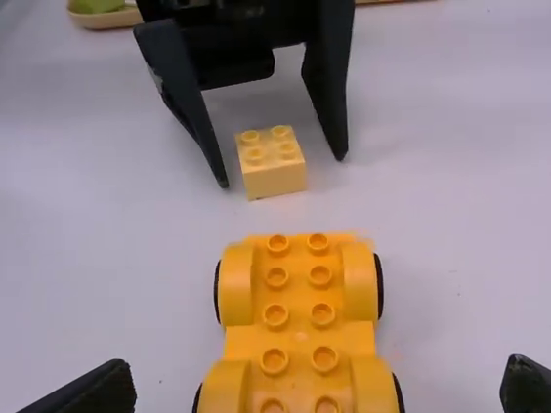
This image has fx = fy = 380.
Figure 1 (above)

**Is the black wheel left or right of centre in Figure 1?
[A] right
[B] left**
A

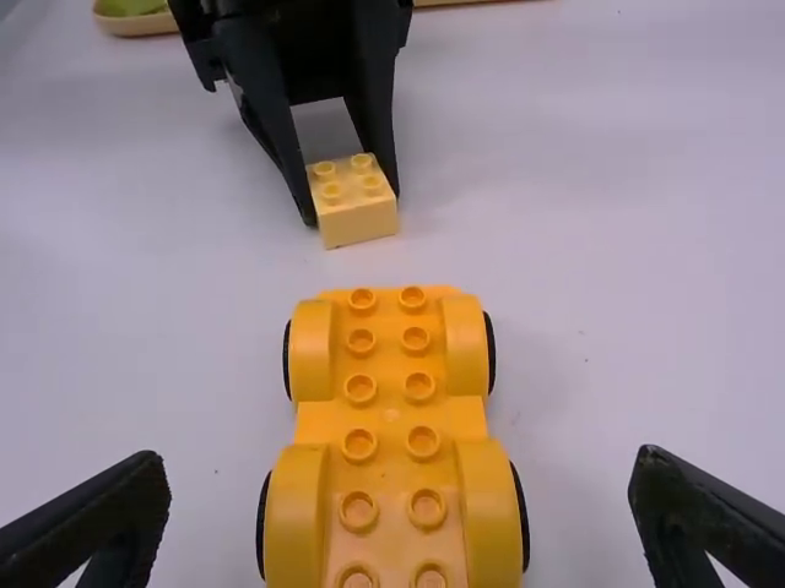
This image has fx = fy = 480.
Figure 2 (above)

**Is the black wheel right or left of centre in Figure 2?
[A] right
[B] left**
A

